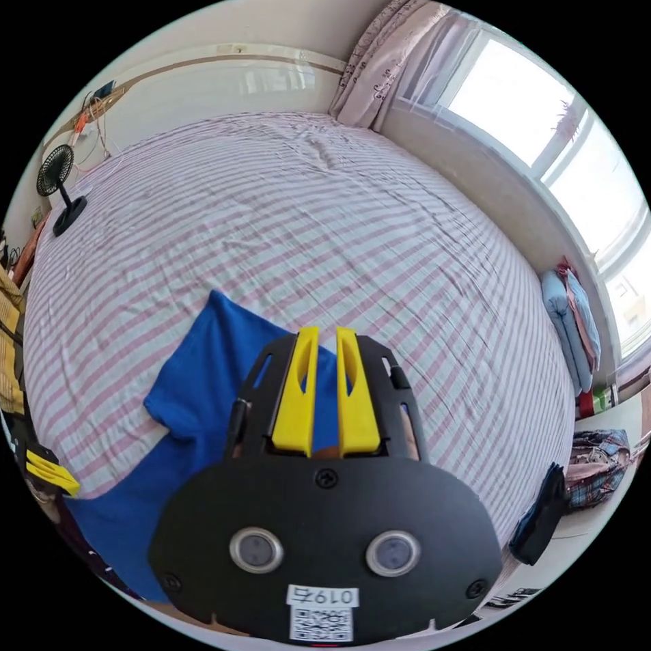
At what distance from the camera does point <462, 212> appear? about 0.806 m
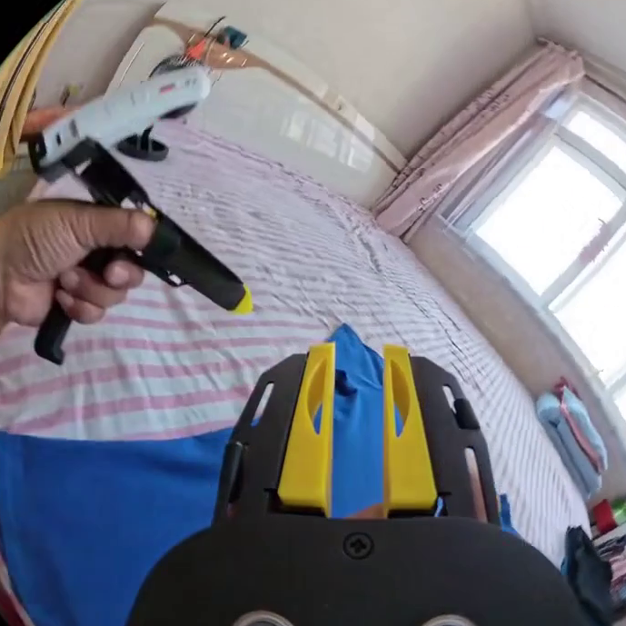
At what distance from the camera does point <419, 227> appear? about 2.526 m
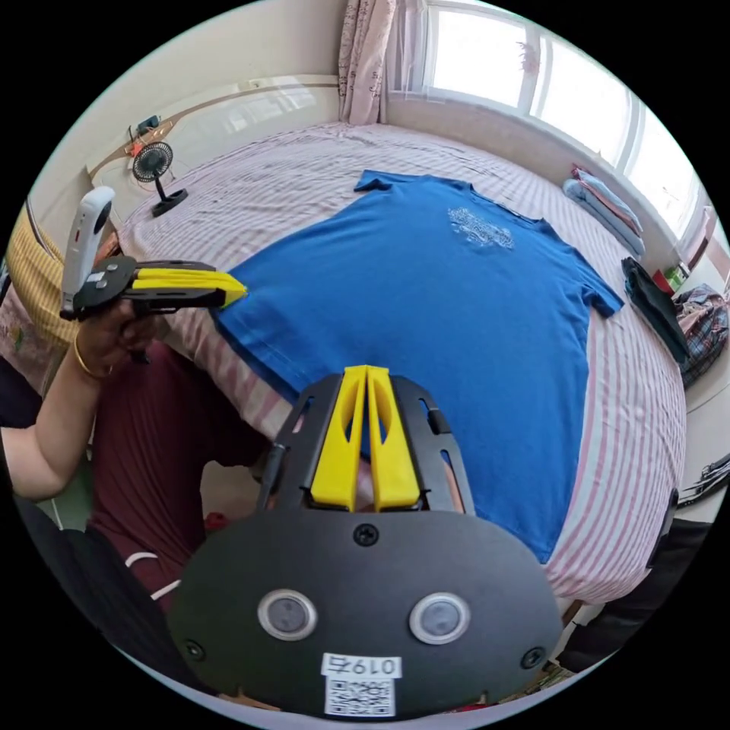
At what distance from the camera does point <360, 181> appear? about 0.548 m
